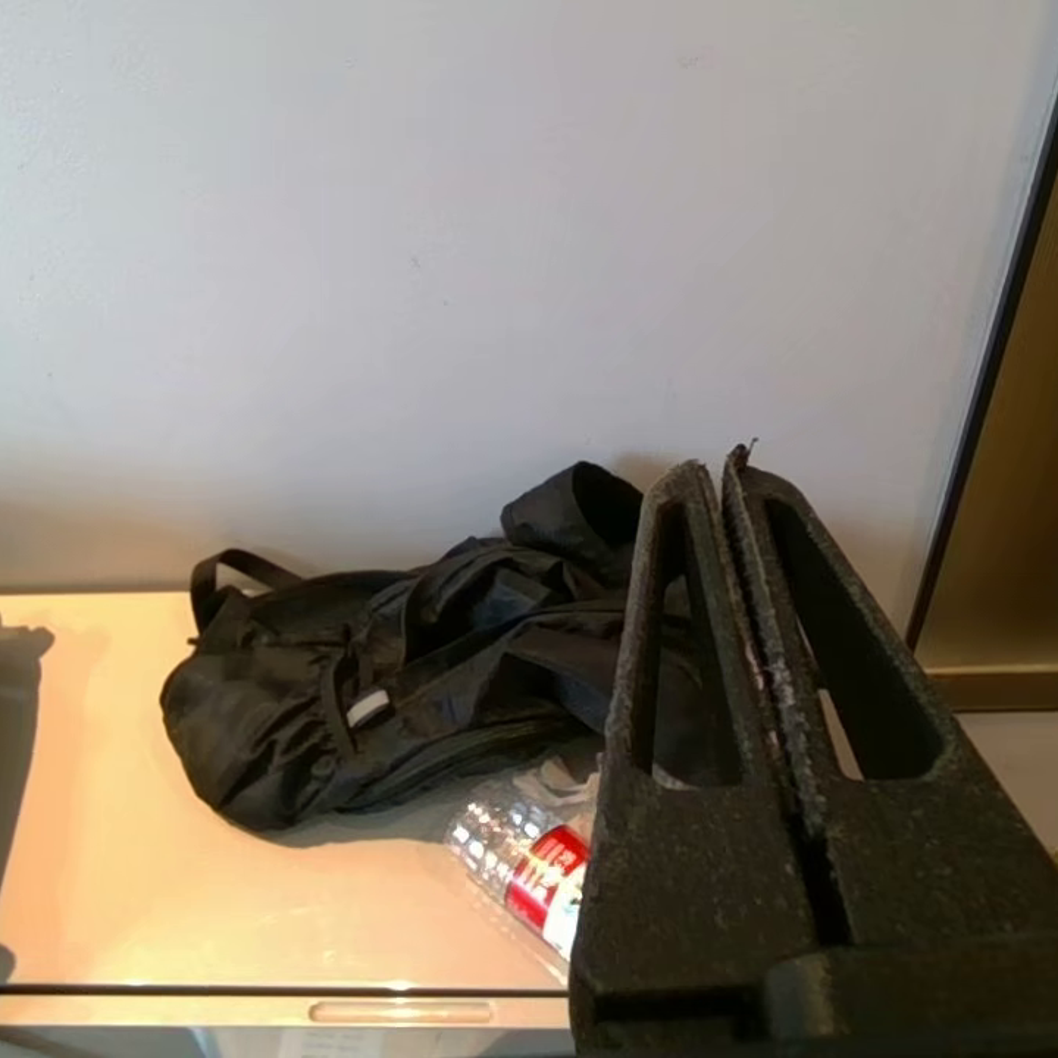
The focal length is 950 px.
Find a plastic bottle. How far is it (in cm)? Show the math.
Position in the image: (522, 854)
Opposite edges: (498, 902), (565, 822)
Size in pixels = √((565 − 498)² + (902 − 822)²) = 104 px
Physical size ≈ 7.2 cm
Distance = focal length × physical size ÷ size in pixels = 950 × 7.2 ÷ 104 = 65.8 cm
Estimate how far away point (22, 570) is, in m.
0.890
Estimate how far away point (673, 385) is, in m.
0.702
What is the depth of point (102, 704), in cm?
80.7
